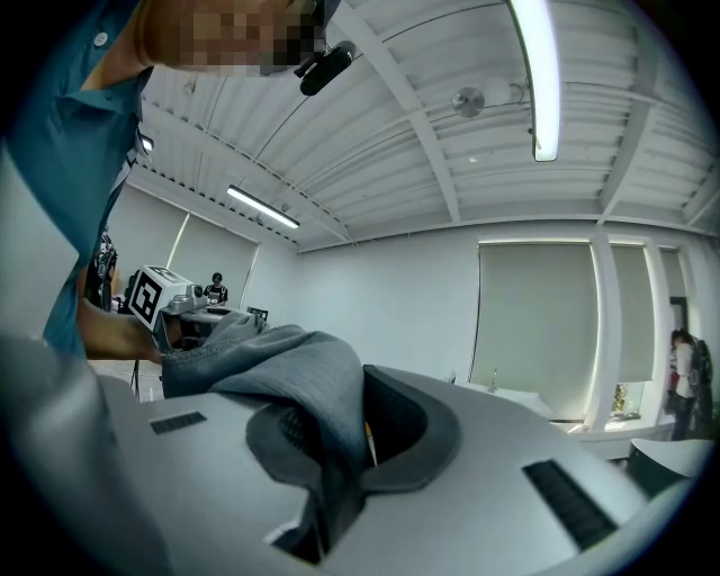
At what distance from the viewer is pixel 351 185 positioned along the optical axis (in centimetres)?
199.4

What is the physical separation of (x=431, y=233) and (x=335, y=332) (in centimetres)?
222.4

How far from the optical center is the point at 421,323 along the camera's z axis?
204.3cm

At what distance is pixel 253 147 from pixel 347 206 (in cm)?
148.0

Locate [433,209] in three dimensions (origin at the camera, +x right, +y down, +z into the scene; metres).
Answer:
(0.972, -0.982, 2.131)

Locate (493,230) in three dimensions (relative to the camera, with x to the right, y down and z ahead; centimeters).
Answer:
(165.5, -65.0, 179.3)

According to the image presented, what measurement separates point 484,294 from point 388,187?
69.18 inches

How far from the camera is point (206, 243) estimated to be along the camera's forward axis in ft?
9.06

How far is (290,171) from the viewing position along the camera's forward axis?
1847mm

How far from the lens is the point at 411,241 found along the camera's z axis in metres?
2.49

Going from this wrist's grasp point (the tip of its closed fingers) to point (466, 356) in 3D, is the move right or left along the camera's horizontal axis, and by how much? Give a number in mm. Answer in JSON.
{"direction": "right", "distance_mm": 1146}

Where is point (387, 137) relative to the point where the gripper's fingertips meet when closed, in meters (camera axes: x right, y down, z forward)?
(0.236, -1.386, 1.182)

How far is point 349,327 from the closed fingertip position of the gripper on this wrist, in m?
2.71

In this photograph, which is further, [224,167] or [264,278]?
[264,278]

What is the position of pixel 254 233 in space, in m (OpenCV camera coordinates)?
(-2.501, -1.106, 3.460)

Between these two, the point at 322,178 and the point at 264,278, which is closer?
the point at 322,178

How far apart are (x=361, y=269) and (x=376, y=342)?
125.3 centimetres

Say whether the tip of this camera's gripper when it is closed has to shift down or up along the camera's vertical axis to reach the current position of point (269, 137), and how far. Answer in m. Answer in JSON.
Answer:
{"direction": "up", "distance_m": 1.590}

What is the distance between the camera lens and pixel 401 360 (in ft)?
6.69

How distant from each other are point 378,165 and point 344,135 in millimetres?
486

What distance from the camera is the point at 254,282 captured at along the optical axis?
352.9 cm

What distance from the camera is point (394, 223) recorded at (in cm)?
253.5

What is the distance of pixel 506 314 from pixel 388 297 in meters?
1.54

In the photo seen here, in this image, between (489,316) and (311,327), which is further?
(311,327)

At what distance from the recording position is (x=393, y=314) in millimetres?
2321

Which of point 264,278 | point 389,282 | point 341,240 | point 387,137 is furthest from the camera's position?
point 264,278

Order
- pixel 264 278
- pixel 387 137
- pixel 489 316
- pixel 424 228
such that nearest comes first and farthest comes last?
pixel 387 137, pixel 489 316, pixel 424 228, pixel 264 278
